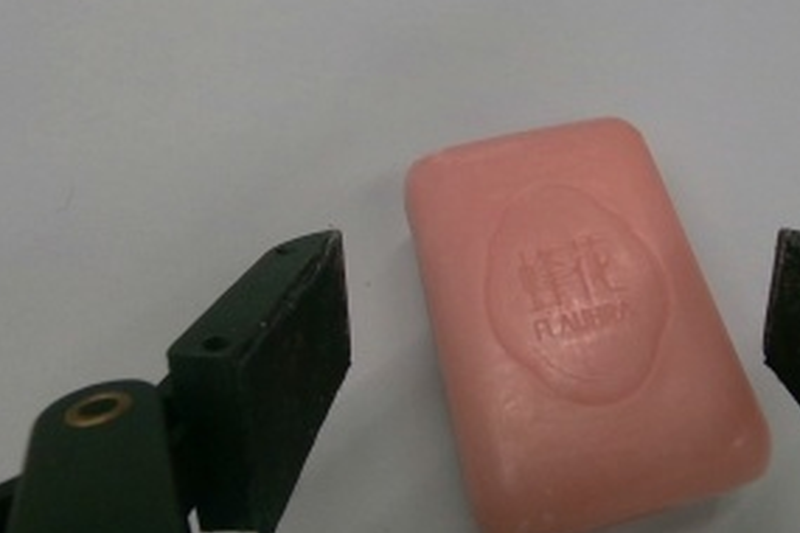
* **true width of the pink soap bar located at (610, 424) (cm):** 5.0
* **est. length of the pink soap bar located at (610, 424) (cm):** 7.2
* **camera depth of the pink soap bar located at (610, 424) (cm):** 9.9
